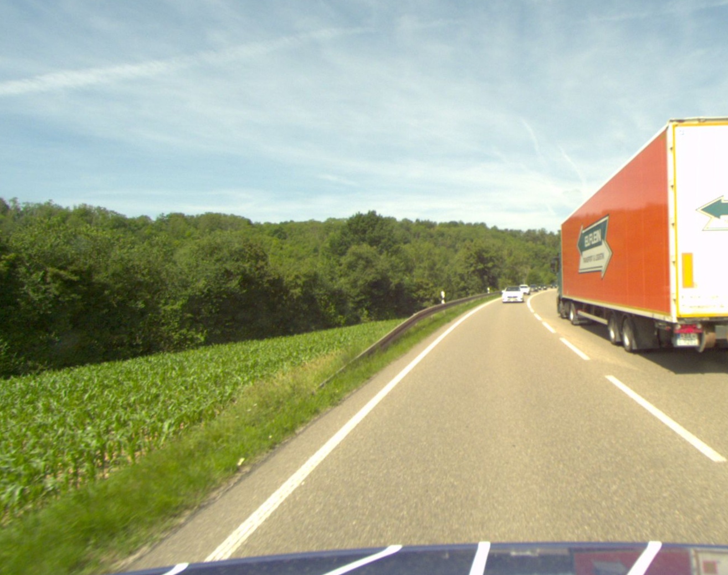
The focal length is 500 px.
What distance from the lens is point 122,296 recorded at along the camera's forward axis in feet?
140

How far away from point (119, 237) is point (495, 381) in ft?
131

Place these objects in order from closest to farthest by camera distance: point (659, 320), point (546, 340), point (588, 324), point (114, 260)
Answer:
point (659, 320)
point (546, 340)
point (588, 324)
point (114, 260)

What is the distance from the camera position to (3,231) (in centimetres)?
3696

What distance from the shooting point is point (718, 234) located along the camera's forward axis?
520 centimetres

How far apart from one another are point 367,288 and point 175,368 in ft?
124

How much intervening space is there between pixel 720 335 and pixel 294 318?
4704 cm

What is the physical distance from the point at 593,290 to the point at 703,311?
7644mm

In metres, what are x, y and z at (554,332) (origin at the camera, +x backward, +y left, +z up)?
(-15.99, -6.51, -1.52)

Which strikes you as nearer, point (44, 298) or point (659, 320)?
point (659, 320)

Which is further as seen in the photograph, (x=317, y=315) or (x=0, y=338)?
(x=317, y=315)

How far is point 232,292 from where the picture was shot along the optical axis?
4496 centimetres

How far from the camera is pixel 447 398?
7406mm

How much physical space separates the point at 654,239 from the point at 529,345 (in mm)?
5679

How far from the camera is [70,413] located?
14337 mm

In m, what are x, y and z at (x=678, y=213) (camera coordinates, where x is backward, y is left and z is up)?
(-6.49, -4.59, 1.09)

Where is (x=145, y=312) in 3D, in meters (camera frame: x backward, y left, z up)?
(-42.19, 15.11, -1.89)

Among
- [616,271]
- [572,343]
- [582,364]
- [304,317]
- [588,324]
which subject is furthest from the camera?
[304,317]

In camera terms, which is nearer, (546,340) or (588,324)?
(546,340)

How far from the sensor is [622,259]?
32.0 feet

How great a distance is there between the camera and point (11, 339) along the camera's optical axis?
3539 cm

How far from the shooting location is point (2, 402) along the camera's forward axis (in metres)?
17.8

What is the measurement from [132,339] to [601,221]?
118 ft
